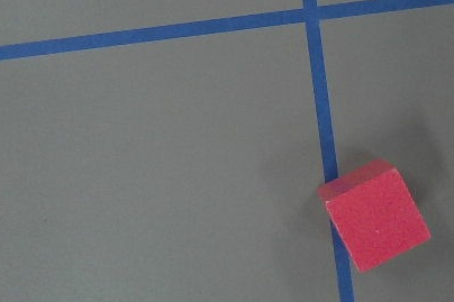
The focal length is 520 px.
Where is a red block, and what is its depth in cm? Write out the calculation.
Position in the image: (374, 216)
Opposite edges: (352, 171), (395, 256)
Size in pixels = sqrt((395 - 352)^2 + (256 - 171)^2) = 95 px
Actual size ≈ 6.2 cm
Distance = focal length * actual size / size in pixels = 520 * 6.2 / 95 = 33.9 cm
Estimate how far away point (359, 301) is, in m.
0.378
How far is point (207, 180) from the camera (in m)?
0.377
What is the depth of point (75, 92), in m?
0.376
